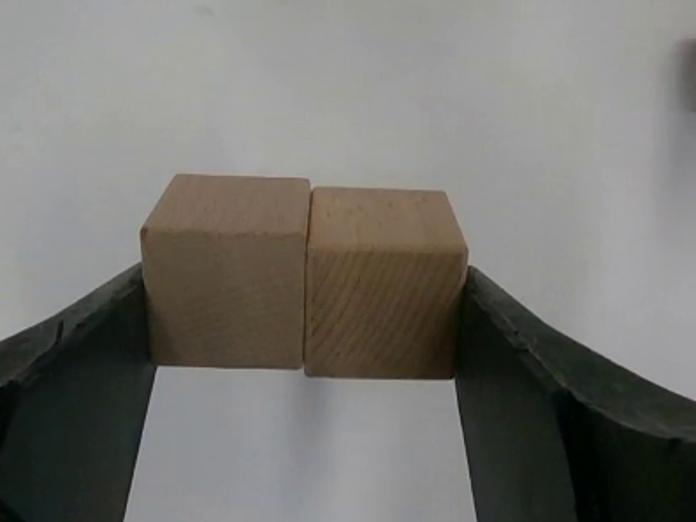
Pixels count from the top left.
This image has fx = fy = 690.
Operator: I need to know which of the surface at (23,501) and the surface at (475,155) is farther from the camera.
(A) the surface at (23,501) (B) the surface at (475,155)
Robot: B
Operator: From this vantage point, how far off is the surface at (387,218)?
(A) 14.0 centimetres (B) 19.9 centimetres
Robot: A
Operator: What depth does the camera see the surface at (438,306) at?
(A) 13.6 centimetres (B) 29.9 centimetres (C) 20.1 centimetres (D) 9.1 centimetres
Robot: A
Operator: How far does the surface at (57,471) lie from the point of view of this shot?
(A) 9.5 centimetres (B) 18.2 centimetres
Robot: A
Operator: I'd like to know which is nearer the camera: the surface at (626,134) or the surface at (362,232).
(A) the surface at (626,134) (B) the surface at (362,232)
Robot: B
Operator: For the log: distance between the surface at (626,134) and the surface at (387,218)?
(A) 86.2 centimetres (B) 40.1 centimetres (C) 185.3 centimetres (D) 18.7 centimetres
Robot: D
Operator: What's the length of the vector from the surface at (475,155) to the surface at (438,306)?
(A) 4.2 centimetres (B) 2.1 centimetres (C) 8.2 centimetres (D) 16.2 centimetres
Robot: D
